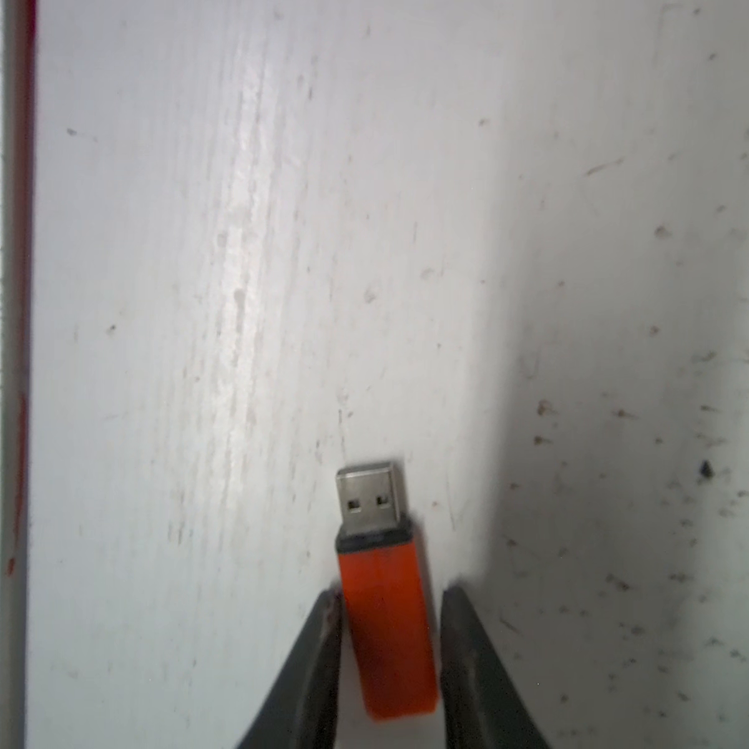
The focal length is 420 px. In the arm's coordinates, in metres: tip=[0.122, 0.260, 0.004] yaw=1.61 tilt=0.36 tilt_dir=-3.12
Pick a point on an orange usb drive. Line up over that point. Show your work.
Orange usb drive: pixel (387, 622)
Where the gripper would land: (392, 611)
Gap right in the image: about -0.001 m
Gap up in the image: about 0.000 m
Image right, in the arm's axes = (cos(yaw), sin(yaw)) = (cos(1.61), sin(1.61)) = (-0.039, 0.999)
Image up, in the arm's axes = (-sin(yaw), cos(yaw)) = (-0.999, -0.039)
Move = gap right * image right + gap up * image up = -0.001 * (-0.039, 0.999) + 0.000 * (-0.999, -0.039) = (0.000, -0.001) m
New position = tip + move = (0.122, 0.260) + (0.000, -0.001) = (0.122, 0.259) m
Distance to move = sqrt(0.000^2 + (-0.001)^2) = 0.001 m
Lined up before moving (within 0.02 m)? 0.001 < 0.02, so yes
